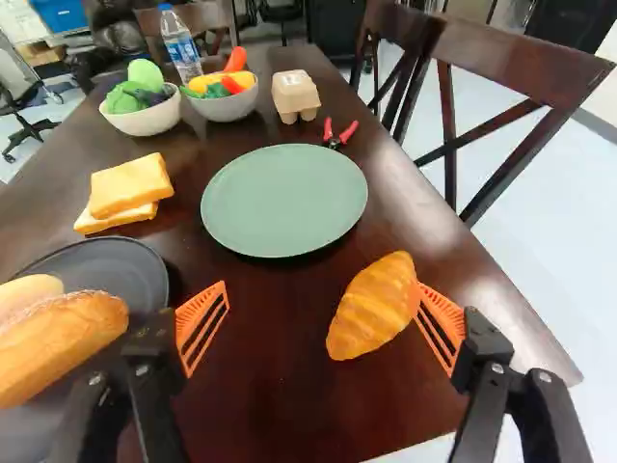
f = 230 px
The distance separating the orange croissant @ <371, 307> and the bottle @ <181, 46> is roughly sixty-nine centimetres.
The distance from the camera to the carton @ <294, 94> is forty-eight centimetres.
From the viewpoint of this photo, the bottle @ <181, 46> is fifty-one centimetres away.
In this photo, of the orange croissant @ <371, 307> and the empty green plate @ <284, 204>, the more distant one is the empty green plate.
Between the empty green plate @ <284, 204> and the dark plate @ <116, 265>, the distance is twenty-four centimetres.
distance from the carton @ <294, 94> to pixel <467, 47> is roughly thirty-eight centimetres
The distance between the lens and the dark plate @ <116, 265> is thirty centimetres.
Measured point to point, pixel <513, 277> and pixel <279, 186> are one hundred twenty-two centimetres apart.
